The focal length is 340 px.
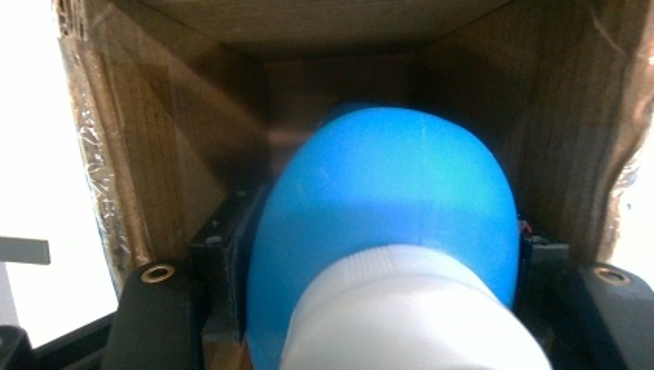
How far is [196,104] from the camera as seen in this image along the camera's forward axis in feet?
0.325

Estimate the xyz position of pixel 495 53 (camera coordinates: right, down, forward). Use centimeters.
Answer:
(5.4, -4.2, 10.6)

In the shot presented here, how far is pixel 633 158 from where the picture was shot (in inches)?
2.40

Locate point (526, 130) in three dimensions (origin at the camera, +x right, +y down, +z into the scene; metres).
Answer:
(0.054, -0.015, 0.090)

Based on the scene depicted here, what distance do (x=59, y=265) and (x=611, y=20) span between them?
1.150 ft

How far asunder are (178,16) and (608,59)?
3.81 inches

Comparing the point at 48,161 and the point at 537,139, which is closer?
the point at 537,139

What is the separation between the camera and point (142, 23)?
0.070 metres

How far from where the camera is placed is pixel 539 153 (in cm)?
8.3

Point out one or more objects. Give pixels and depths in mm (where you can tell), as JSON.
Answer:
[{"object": "white cap", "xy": [409, 309]}, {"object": "blue bottle", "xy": [386, 202], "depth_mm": 66}]

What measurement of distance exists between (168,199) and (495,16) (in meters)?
0.109

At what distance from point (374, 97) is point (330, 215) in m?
0.164

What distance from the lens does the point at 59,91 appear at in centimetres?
23.1

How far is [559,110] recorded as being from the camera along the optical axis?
0.254 ft

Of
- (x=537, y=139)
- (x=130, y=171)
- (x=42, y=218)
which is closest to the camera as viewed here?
(x=130, y=171)

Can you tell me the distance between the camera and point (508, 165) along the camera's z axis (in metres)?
0.102

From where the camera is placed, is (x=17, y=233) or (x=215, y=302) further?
(x=17, y=233)

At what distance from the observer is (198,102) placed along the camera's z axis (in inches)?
3.94
